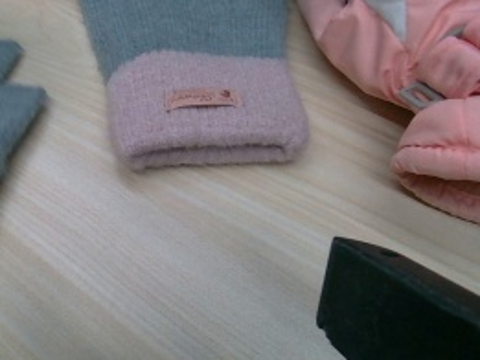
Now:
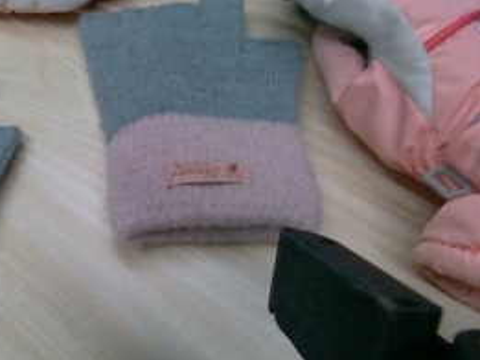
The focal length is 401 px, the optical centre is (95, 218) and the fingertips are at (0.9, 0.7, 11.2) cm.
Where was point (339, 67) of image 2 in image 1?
[321, 7]
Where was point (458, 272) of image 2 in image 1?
[431, 169]
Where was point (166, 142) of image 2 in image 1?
[164, 73]
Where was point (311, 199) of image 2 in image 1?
[299, 119]
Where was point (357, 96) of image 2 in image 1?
[339, 30]
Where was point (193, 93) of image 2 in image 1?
[187, 34]
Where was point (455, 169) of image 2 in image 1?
[426, 84]
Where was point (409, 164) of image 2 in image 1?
[385, 86]
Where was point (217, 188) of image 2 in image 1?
[213, 110]
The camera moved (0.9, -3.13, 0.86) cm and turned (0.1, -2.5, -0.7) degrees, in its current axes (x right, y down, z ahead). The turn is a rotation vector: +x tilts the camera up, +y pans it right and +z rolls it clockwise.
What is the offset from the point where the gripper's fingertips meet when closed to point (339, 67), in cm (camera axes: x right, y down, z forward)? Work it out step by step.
Match in image 1: (321, 7)
Lens distortion: small
Without the rotation = (321, 7) rotated by (-0.1, 2.5, 0.7) degrees = (347, 5)
Shift in y = 5 - 67 = -62 px
Pixels from centre = 5 - 218 = -213 px
Depth = (focal length · move down - pixels from centre · move ahead) / shift = (401 · (-3.13) - (-213) · 0.86) / (-62) = (-1255.13 - (-183.18)) / (-62) = -1071.95 / (-62) = 17.3 cm
Right of the camera = (x - centre x) · depth / focal length = (339 - 95) · 17.3 / 401 = 10.5 cm
Down from the camera = (y - centre y) · depth / focal length = (67 - 218) · 17.3 / 401 = -6.5 cm
From the fingertips = (right, down, depth) - fingertips = (10.5, -6.5, 17.3) - (0.9, 0.7, 11.2) = (9.6, -7.2, 6.1) cm
If I closed now, would that point be between the fingertips? no
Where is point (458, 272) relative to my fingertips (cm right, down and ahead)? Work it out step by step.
Match in image 1: (431, 169)
Lens distortion: small
Without the rotation = (431, 169) rotated by (-0.1, 2.5, 0.7) degrees = (462, 172)
Shift in y = 172 - 272 = -100 px
Pixels from centre = 172 - 218 = -46 px
Depth = (focal length · move down - pixels from centre · move ahead) / shift = (401 · (-3.13) - (-46) · 0.86) / (-100) = (-1255.13 - (-39.56)) / (-100) = -1215.57 / (-100) = 12.2 cm
Right of the camera ≈ 11.2 cm
Down from the camera ≈ 1.7 cm
From the fingertips = (right, down, depth) - fingertips = (11.2, 1.7, 12.2) - (0.9, 0.7, 11.2) = (10.3, 1.0, 1.0) cm
If I closed now, would that point be between the fingertips? no
